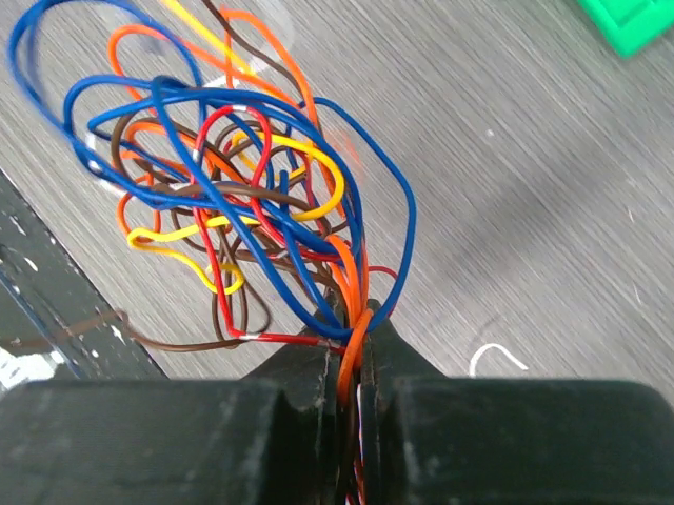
the spot at <513, 113> camera range:
27.1 centimeters.
the spot at <390, 236> vs the spot at <103, 228> closest:
The spot at <390, 236>.
depth at the spot at <154, 27>:
32.5 centimeters.
true distance the spot at <212, 73> to the spot at <74, 280>:
19.6 centimeters.
farther target (the spot at <74, 280>, the spot at <279, 45>):
The spot at <74, 280>.
the spot at <212, 73> depth from viewpoint:
31.9 centimeters.
